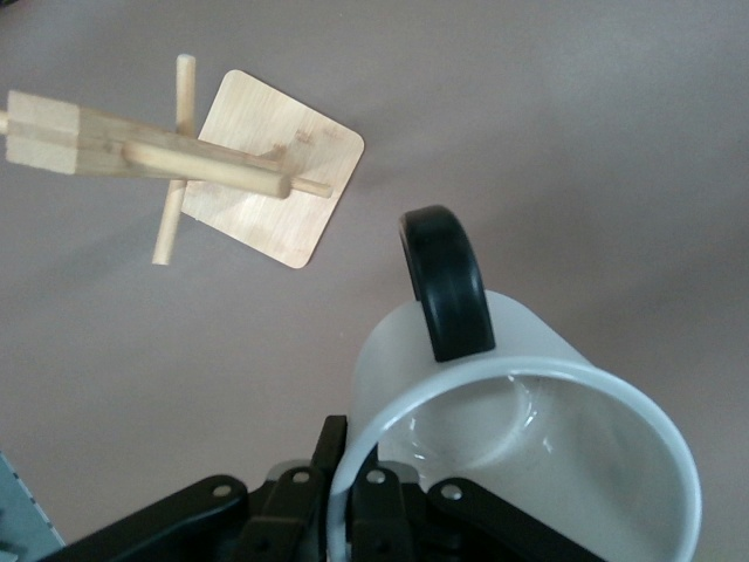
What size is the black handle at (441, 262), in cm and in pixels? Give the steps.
True size ≈ 4.0 cm
Edge pixels: (428, 206), (465, 356)
Size in pixels = √((465 − 428)² + (356 − 206)²) = 154 px
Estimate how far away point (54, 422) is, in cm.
55.6
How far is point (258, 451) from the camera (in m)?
0.562
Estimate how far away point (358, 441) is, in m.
0.118
